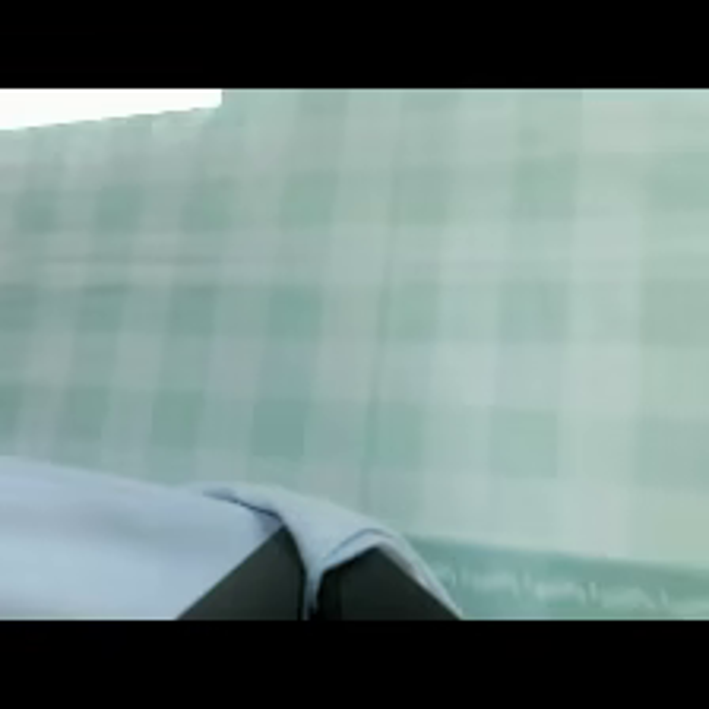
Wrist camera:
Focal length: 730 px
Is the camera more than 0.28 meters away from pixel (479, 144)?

Yes.

